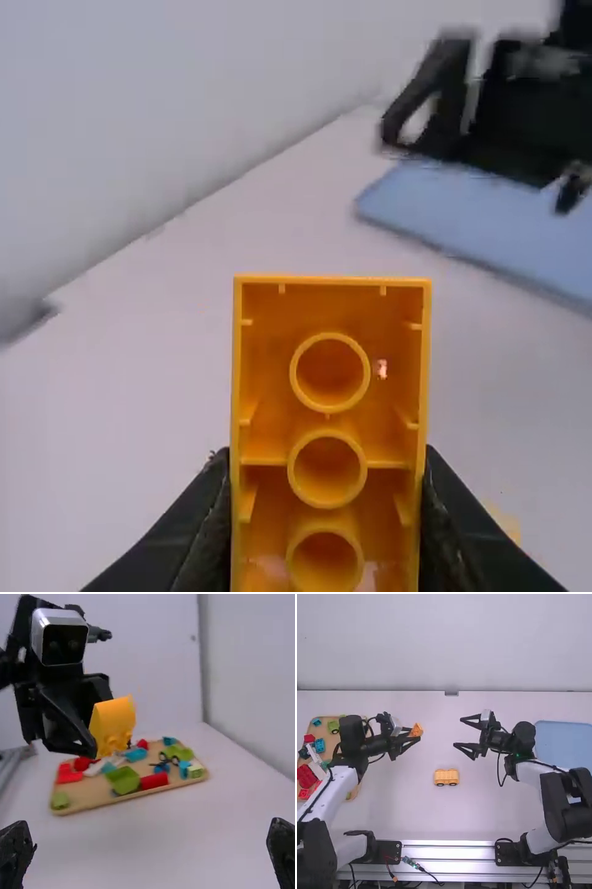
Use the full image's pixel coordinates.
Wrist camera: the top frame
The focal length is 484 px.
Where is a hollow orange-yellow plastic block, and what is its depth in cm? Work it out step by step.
Pixel: (328, 424)
Endpoints: (231, 432), (426, 437)
Size in pixels = √((426 − 231)² + (437 − 432)²) = 195 px
Actual size ≈ 3.0 cm
Distance = focal length × actual size ÷ size in pixels = 484 × 3.0 ÷ 195 = 7.4 cm
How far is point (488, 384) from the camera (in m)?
0.447
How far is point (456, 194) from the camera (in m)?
0.740
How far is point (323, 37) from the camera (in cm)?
80.9
